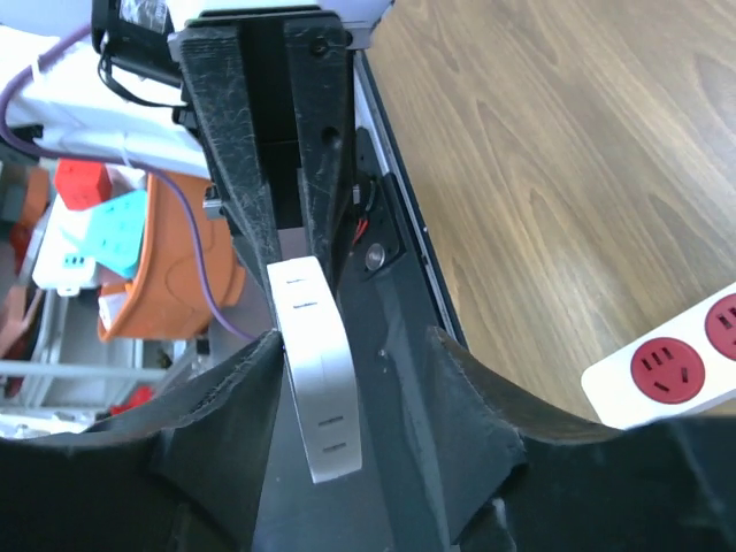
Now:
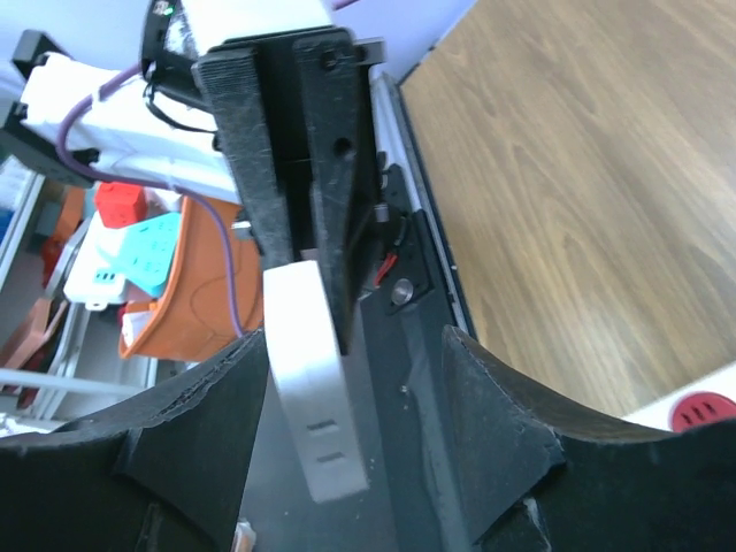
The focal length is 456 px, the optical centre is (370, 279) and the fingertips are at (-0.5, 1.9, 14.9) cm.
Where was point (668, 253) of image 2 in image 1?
[630, 204]
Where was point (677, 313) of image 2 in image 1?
[639, 263]
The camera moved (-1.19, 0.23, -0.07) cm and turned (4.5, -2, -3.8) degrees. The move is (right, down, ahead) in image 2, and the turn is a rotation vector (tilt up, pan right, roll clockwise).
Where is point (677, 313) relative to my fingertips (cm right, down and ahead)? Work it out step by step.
Same point in image 1: (639, 263)
Lens distortion: small, but the parallax is too slight for a reliable depth
Depth by eye ≈ 29.4 cm
Right of the camera ≈ 20.1 cm
Down from the camera ≈ 2.2 cm
Offset = (right, down, depth) − fingertips = (20.1, 2.2, 29.4) − (-0.5, 1.9, 14.9) = (20.6, 0.3, 14.5) cm
Is that point where the fingertips would close? no
